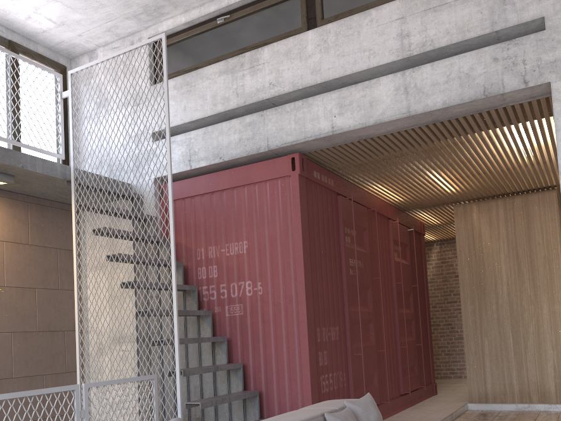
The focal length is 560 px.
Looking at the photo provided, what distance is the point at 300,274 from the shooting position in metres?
5.70

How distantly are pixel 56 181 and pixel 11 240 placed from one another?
884 mm

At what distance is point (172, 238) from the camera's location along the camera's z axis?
5207 millimetres

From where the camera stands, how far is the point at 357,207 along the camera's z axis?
7.26 meters

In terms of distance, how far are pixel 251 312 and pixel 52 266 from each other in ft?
8.43

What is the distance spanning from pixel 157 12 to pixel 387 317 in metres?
4.90

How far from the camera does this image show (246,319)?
597 centimetres

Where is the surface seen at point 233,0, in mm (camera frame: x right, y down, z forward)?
(-515, -2287, 6592)

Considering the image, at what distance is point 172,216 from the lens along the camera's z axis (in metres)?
5.25

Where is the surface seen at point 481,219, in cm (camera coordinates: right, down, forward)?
(310, 13, 859)

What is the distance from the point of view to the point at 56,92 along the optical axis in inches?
297

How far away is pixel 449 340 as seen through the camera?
12272mm

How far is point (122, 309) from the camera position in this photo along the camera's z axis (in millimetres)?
6736

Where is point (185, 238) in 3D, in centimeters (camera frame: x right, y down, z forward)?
(-112, 33, 657)

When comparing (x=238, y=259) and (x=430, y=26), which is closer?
(x=430, y=26)

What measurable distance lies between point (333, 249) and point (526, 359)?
3.74m

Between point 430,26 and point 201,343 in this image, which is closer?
point 430,26

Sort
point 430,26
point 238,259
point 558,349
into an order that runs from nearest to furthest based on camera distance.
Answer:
point 430,26 < point 238,259 < point 558,349

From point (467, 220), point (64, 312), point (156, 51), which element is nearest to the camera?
point (64, 312)

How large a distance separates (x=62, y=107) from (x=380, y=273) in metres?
4.24

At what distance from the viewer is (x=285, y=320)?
18.8 ft

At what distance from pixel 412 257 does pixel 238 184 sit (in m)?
4.18

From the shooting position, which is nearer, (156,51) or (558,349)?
(156,51)
